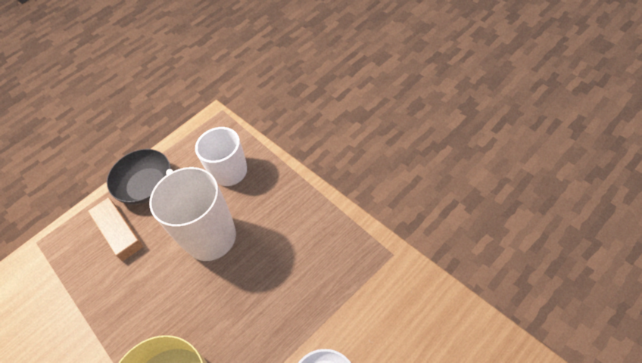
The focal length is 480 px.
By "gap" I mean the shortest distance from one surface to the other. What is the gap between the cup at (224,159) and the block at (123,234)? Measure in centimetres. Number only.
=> 14.3
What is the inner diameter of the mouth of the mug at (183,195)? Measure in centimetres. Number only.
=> 8.7
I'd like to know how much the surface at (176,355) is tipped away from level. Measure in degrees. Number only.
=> 0
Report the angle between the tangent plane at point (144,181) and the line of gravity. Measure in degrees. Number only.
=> 90
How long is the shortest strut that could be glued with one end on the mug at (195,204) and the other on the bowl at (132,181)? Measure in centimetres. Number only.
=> 3.7
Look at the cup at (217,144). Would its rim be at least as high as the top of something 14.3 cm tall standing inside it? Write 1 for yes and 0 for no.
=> 0
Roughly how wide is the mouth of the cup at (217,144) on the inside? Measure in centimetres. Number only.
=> 6.3
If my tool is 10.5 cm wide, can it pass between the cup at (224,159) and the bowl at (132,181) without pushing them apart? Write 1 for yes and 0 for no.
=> 0
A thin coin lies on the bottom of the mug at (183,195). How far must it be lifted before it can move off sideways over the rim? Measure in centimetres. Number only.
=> 11.7
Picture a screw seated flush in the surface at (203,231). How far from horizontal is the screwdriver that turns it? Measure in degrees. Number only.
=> 1
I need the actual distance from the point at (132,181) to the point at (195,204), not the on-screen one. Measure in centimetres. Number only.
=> 15.3
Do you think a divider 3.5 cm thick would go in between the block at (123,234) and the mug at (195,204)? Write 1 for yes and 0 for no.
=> 1
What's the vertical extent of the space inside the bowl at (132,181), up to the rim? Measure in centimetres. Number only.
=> 2.8
